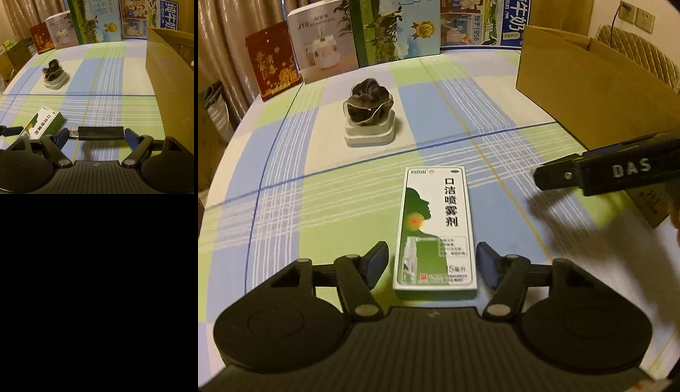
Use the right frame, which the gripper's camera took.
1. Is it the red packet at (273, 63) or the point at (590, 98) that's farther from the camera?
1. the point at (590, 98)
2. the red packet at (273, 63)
2
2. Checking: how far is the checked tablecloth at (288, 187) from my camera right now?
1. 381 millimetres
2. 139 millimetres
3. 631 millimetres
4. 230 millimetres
4
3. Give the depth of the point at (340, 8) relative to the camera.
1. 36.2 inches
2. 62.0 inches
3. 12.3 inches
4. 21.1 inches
3
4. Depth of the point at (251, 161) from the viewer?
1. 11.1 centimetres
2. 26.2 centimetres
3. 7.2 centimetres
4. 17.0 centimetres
2
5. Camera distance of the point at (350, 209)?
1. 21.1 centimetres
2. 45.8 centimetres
1
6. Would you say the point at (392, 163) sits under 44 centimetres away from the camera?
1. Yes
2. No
1
